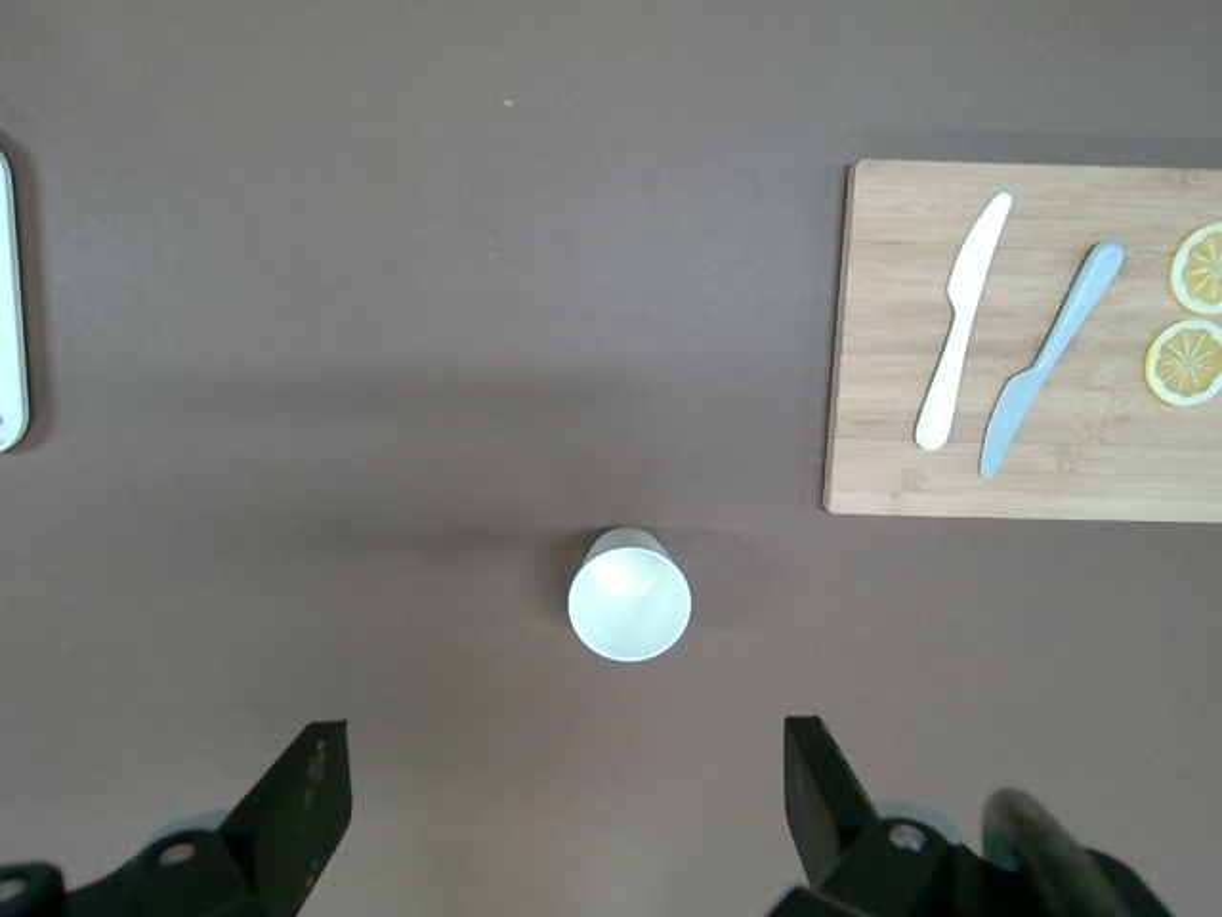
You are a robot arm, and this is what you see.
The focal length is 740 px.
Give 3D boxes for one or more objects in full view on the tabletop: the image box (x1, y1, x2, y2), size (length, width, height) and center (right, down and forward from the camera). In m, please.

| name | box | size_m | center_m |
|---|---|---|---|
| white cup | [569, 527, 691, 663] | [0.084, 0.075, 0.069] | [0.014, 0.087, 0.511] |

